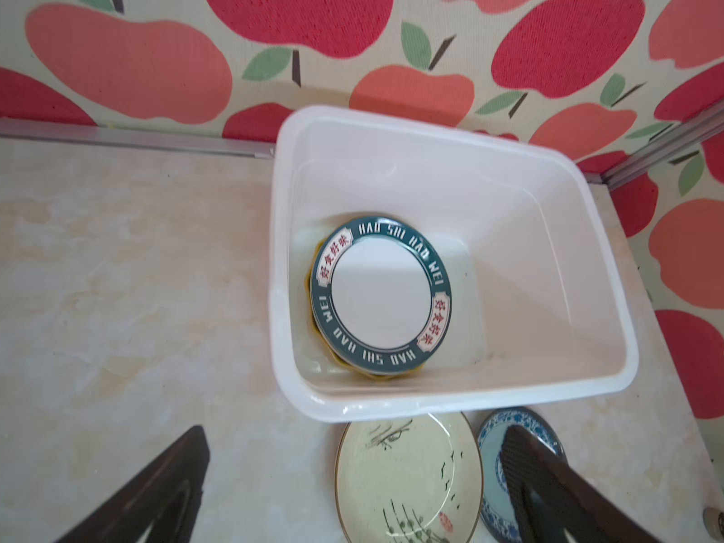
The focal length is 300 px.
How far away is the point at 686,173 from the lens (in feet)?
1.897

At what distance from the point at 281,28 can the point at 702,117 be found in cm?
71.6

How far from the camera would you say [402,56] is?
0.370 m

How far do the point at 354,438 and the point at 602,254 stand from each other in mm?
320

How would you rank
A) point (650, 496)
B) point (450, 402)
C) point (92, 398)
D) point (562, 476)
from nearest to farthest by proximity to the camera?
1. point (562, 476)
2. point (450, 402)
3. point (92, 398)
4. point (650, 496)

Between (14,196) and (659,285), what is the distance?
1.028m

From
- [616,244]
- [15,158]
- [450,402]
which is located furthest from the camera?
[616,244]

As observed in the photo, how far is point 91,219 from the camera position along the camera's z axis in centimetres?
33.9

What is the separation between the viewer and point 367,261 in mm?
420

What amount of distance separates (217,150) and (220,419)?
32.9 cm

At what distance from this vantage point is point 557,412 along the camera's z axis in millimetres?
450

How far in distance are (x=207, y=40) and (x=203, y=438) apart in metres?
0.378

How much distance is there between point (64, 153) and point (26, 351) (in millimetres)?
213

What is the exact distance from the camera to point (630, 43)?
0.401m

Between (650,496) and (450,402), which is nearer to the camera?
(450,402)

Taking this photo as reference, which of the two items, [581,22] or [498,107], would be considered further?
[498,107]

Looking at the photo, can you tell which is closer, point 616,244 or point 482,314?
point 482,314

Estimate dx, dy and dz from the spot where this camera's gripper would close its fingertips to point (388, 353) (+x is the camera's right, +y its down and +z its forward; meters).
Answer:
(0.032, 0.040, 0.261)

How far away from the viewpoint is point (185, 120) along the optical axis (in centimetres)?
40.3

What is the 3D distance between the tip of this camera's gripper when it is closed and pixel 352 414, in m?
0.107

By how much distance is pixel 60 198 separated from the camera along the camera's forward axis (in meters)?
0.335

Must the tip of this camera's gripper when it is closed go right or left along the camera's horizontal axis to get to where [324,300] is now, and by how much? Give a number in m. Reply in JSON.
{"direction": "left", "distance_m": 0.041}

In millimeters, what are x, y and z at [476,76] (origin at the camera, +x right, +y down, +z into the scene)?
(156, -249, 413)

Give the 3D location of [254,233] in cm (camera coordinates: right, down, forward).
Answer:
(-14.0, -4.6, 39.1)

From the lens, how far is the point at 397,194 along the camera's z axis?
371 millimetres

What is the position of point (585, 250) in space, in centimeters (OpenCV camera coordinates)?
(23.4, -2.1, 32.1)

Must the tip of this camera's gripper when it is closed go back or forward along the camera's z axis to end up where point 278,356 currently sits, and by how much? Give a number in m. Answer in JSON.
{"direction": "forward", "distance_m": 0.097}
